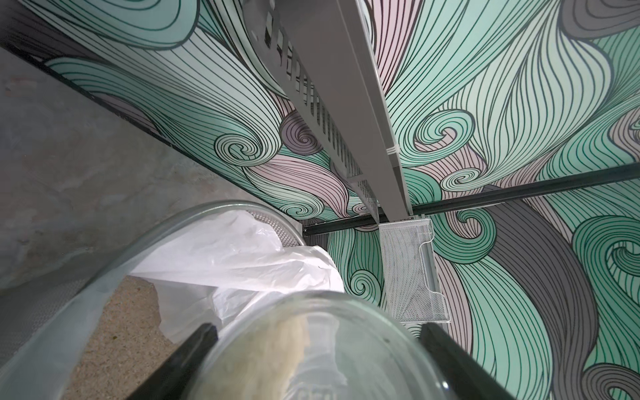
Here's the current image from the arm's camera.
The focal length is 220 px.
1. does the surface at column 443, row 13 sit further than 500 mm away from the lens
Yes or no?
No
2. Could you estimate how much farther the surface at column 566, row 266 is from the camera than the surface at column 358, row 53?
Roughly 305 mm.
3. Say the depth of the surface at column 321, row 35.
That's 142 mm.
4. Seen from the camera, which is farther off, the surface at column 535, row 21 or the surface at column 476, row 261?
The surface at column 476, row 261, by depth.
